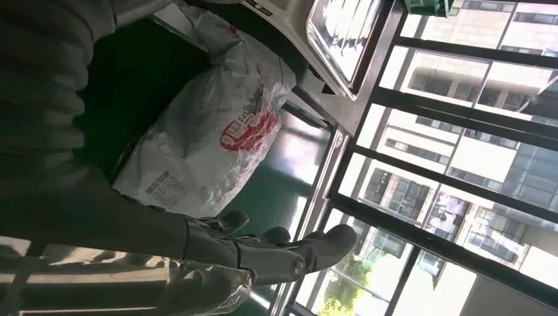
the spot at pixel (527, 238) camera distance - 2.35 meters.
the spot at pixel (438, 152) distance to camera - 2.76 meters.
the spot at pixel (459, 51) distance from the spot at pixel (438, 152) - 1.02 meters.
camera range to the spot at pixel (536, 34) - 2.47 meters.
range to the spot at pixel (459, 51) - 2.76 meters.
